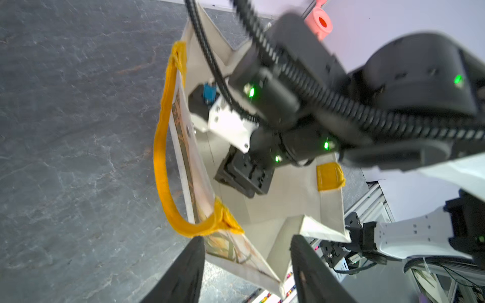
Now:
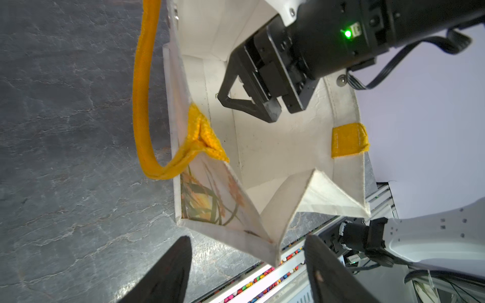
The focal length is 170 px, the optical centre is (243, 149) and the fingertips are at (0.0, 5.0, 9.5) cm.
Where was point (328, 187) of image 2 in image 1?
[316, 226]
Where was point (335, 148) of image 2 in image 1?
[319, 183]
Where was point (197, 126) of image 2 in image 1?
[221, 214]
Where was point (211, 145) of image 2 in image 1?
[231, 225]
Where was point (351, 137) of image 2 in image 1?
[331, 175]
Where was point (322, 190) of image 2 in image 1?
[312, 228]
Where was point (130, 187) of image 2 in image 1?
[153, 232]
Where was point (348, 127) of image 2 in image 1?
[328, 166]
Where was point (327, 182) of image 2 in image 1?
[314, 223]
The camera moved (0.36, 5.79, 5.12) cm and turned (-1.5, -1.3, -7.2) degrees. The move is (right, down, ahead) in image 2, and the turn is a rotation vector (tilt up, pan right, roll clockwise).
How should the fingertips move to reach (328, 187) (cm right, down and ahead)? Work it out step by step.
Same point in image 1: (316, 226)
Lens distortion: small, but non-square pixels can throw off triangulation
Depth ≈ 14.5 cm
Right of the camera = (x - centre x) × depth / focal length = (328 - 243) × 14.5 / 170 = 7.2 cm
Down from the camera = (y - centre y) × depth / focal length = (187 - 149) × 14.5 / 170 = 3.2 cm
Offset = (right, down, depth) - fingertips = (7.2, 3.2, 14.5) - (0.0, 5.0, 9.5) = (7.2, -1.8, 5.0) cm
If I closed now, would that point be between the fingertips? no
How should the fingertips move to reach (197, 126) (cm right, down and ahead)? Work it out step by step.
Same point in image 1: (221, 214)
Lens distortion: small, but non-square pixels can throw off triangulation
Depth ≈ 9.4 cm
Right of the camera = (x - centre x) × depth / focal length = (197 - 243) × 9.4 / 170 = -2.5 cm
Down from the camera = (y - centre y) × depth / focal length = (126 - 149) × 9.4 / 170 = -1.3 cm
Offset = (right, down, depth) - fingertips = (-2.5, -1.3, 9.4) - (0.0, 5.0, 9.5) = (-2.5, -6.3, -0.1) cm
If I closed now, would that point be between the fingertips? no
